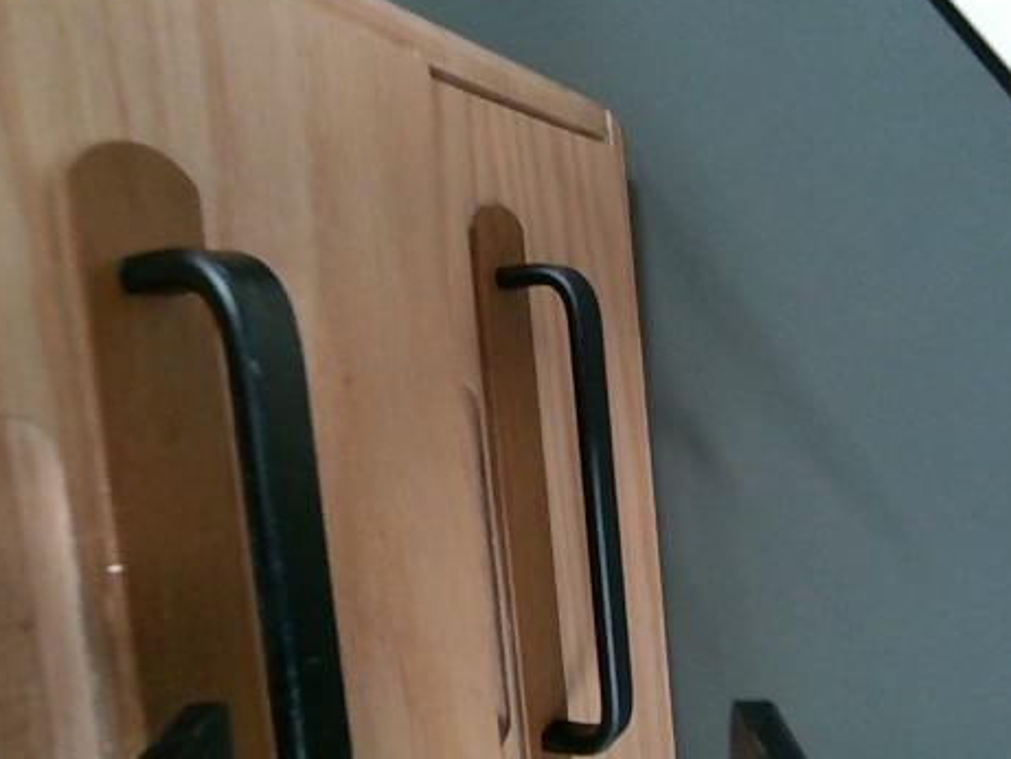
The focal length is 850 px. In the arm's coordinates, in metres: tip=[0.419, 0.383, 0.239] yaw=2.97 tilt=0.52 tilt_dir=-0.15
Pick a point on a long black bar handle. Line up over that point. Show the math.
Long black bar handle: pixel (248, 306)
Spot straight below the gripper: (796, 469)
Error right in the image ≈ -0.032 m
Error up in the image ≈ 0.076 m
Image right, in the arm's axes = (cos(yaw), sin(yaw)) = (cos(2.97), sin(2.97)) = (-0.985, 0.171)
Image up, in the arm's axes = (-sin(yaw), cos(yaw)) = (-0.171, -0.985)
Move = error right × image right + error up × image up = -0.032 × (-0.985, 0.171) + 0.076 × (-0.171, -0.985) = (0.019, -0.080) m
Goal = tip + move = (0.419, 0.383) + (0.019, -0.080) = (0.438, 0.303) m
Length of the move = √(0.019² + (-0.080)²) = 0.082 m
Lined up to begin with (within 0.02 m)? 0.082 ≥ 0.02, so no
